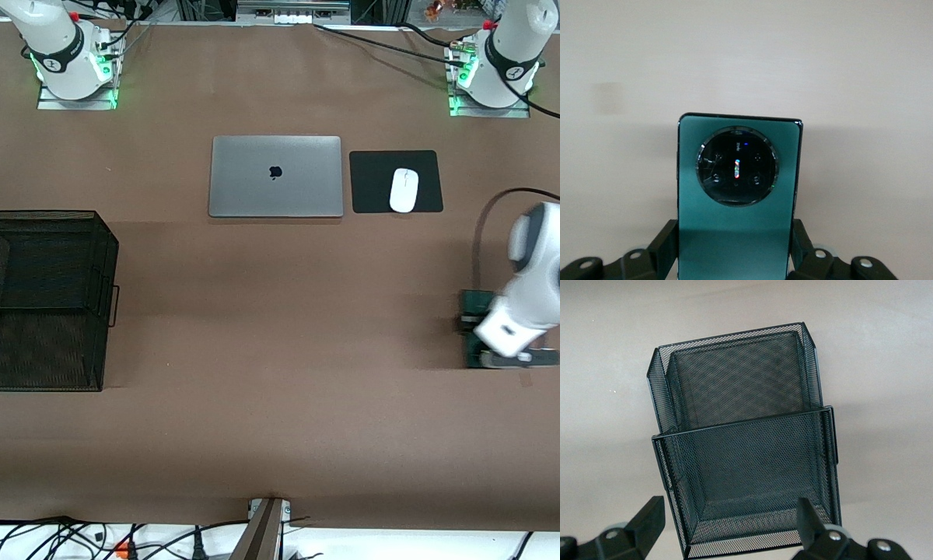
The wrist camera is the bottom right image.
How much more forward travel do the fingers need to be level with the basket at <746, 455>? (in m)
0.295
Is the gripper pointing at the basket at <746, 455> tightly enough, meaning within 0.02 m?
No.
